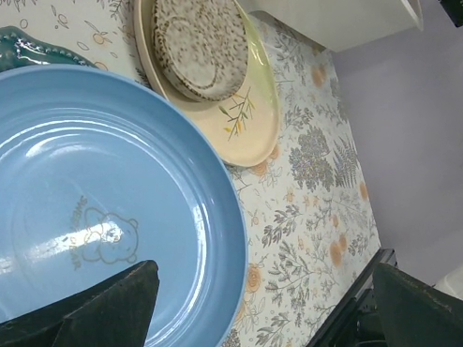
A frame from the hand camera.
Robot, is the teal plate @ (13, 49) under 0.082 m from your finger tips? Yes or no? Answer: No.
